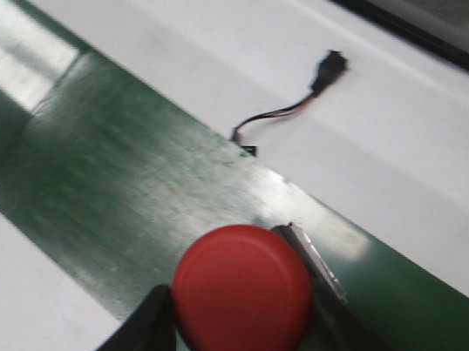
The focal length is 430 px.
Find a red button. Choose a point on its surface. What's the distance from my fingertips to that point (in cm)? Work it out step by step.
Where the fingertips would meet: at (246, 316), depth ≈ 11.7 cm
Red button: at (242, 287), depth ≈ 10.8 cm
Forward = object depth - fingertip depth = 10.8 - 11.7 = -0.9 cm
Right of the fingertips ≈ -0.1 cm
Down from the fingertips ≈ -0.9 cm
Distance = sqrt(forward^2 + right^2 + down^2) = sqrt((-0.9)^2 + (-0.1)^2 + (-0.9)^2) = 1.3 cm
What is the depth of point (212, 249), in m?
0.112
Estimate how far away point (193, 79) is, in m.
0.412
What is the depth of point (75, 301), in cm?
37.9
